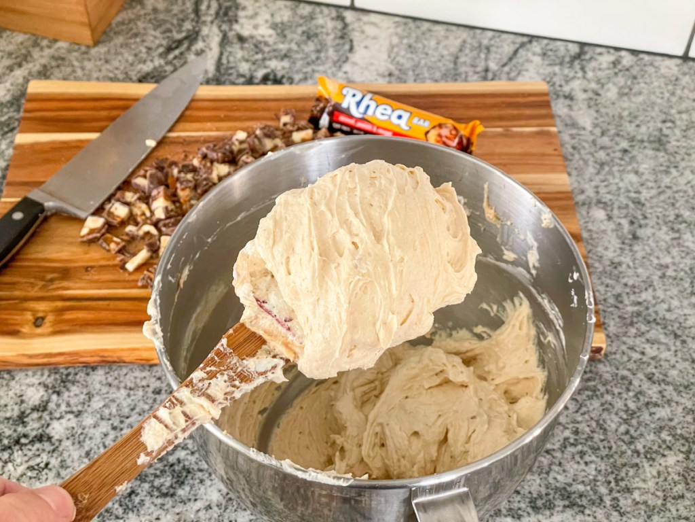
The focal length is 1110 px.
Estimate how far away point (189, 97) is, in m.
0.81
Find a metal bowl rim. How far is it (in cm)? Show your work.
Pixel: (434, 476)
Edges: (156, 278), (584, 365)
Size in the image = √((584 - 156)² + (365 - 278)²) = 437 px
Real size ≈ 20.5 cm
Distance = focal length · real size / size in the image = 1110 · 20.5 / 437 = 52.1 cm
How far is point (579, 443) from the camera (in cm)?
65.6
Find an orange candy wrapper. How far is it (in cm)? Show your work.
Pixel: (385, 117)
Edges: (316, 100), (476, 137)
Size in the image = √((476 - 316)² + (137 - 100)²) = 164 px
Real size ≈ 11.6 cm
Distance = focal length · real size / size in the image = 1110 · 11.6 / 164 = 78.5 cm
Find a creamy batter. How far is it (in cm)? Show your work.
Pixel: (412, 404)
Edges: (232, 435), (543, 371)
Size in the image = √((543 - 232)² + (435 - 371)²) = 318 px
Real size ≈ 18.5 cm
Distance = focal length · real size / size in the image = 1110 · 18.5 / 318 = 64.6 cm
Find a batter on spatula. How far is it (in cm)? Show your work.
Pixel: (354, 266)
Edges: (243, 323), (463, 210)
Size in the image = √((463 - 243)² + (323 - 210)²) = 247 px
Real size ≈ 12.3 cm
Distance = focal length · real size / size in the image = 1110 · 12.3 / 247 = 55.3 cm
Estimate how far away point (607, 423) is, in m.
0.67
